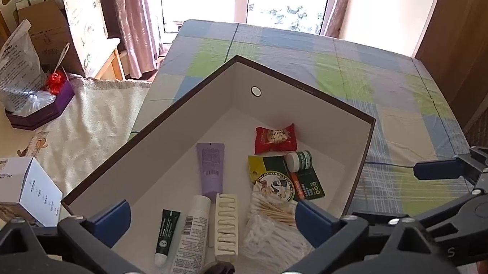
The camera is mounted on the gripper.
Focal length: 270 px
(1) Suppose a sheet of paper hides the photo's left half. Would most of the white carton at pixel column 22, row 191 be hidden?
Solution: Yes
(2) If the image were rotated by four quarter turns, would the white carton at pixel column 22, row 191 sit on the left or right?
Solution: Left
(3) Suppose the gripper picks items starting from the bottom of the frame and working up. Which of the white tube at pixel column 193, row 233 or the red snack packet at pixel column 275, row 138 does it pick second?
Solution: The red snack packet
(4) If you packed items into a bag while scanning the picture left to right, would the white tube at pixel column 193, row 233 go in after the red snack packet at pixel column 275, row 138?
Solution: No
